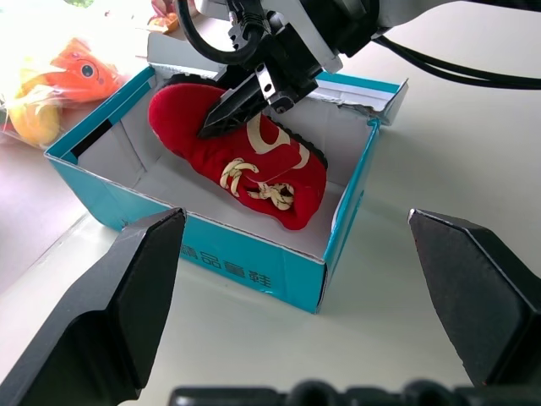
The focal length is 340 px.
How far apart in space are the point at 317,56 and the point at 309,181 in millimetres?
101

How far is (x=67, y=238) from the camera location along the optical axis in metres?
0.291

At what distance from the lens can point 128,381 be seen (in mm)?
68

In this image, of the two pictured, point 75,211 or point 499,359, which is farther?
point 75,211

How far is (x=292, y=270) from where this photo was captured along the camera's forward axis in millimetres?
205

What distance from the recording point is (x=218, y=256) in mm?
236

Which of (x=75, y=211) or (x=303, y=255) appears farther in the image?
(x=75, y=211)

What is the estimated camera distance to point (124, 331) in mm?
62

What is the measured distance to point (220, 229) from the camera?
20.3cm

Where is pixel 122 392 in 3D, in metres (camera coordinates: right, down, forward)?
(-0.030, 0.038, 0.067)

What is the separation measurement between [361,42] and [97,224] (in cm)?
25.8

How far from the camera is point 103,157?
28.4 centimetres

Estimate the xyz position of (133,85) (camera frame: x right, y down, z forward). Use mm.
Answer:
(-121, -106, 295)

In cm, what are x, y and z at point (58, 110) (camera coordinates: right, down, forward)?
(-23.9, -10.7, 37.3)

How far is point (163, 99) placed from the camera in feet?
0.808

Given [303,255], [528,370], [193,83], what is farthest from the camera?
[193,83]

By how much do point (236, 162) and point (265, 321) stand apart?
12.2 cm

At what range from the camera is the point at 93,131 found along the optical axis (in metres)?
0.268

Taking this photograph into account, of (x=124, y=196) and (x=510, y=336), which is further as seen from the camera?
(x=124, y=196)

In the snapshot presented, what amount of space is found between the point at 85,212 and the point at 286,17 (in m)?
0.242

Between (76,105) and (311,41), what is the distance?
32.1cm

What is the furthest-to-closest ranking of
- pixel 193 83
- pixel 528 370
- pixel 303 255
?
pixel 193 83 > pixel 303 255 > pixel 528 370

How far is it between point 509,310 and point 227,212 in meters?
0.258
